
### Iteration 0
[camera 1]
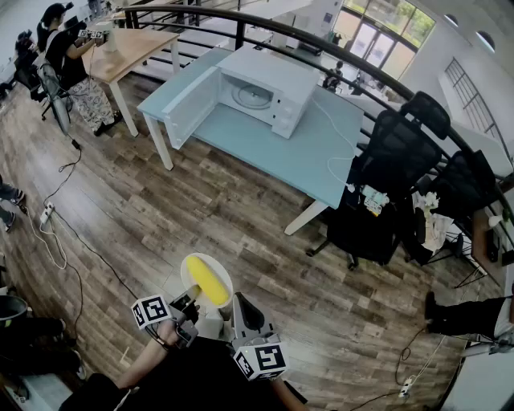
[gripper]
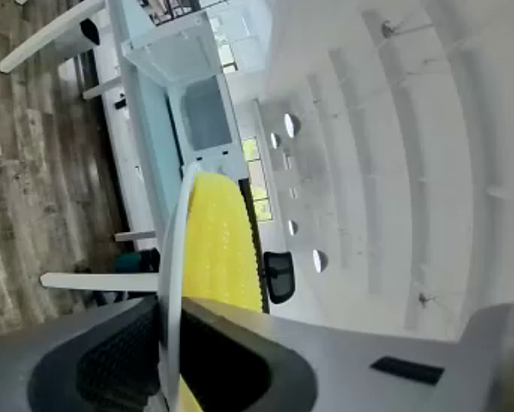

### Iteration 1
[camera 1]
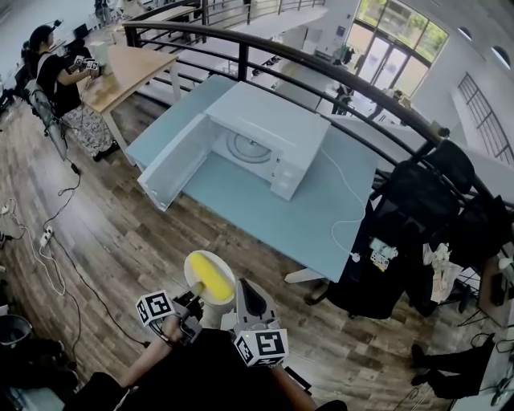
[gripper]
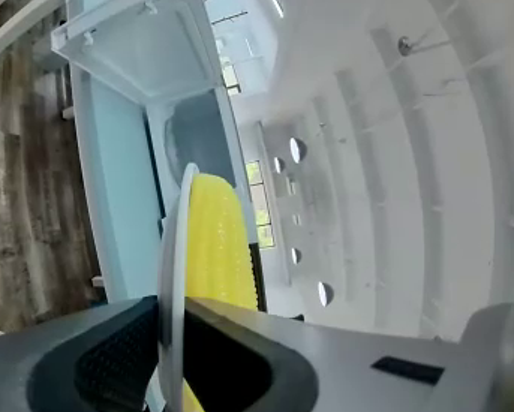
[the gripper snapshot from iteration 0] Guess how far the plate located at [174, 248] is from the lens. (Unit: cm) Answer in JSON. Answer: {"answer_cm": 9.6}
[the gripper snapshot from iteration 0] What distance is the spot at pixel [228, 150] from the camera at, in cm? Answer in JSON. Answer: {"answer_cm": 85.4}
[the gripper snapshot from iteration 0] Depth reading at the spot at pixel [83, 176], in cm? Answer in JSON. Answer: {"answer_cm": 113.6}
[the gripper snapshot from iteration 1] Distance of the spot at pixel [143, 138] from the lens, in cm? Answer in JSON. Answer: {"answer_cm": 55.0}
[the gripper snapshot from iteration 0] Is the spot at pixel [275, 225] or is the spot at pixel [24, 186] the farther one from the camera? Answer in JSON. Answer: {"answer": "spot at pixel [275, 225]"}
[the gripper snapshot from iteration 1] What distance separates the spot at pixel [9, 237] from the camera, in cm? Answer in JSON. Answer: {"answer_cm": 57.6}
